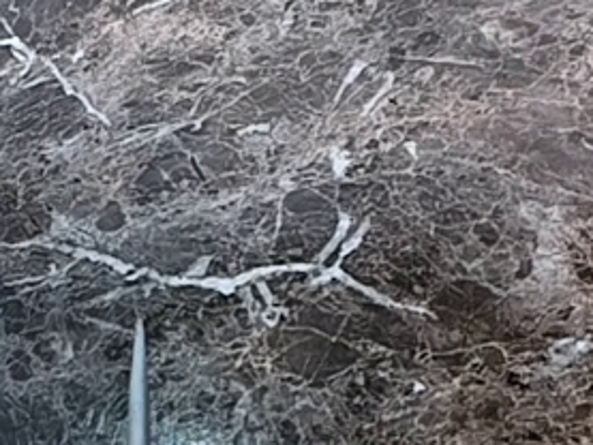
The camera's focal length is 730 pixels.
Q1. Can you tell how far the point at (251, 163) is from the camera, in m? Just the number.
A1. 0.324

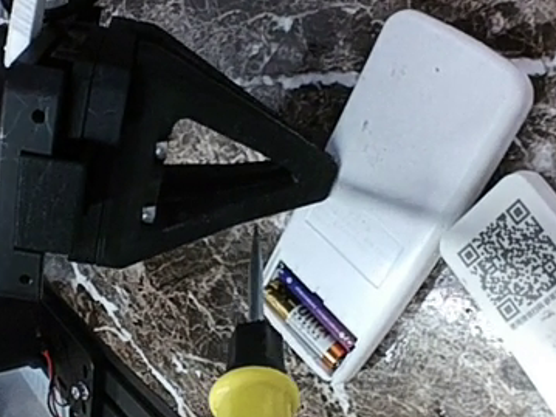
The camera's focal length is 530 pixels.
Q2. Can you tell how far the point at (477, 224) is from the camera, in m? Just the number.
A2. 0.144

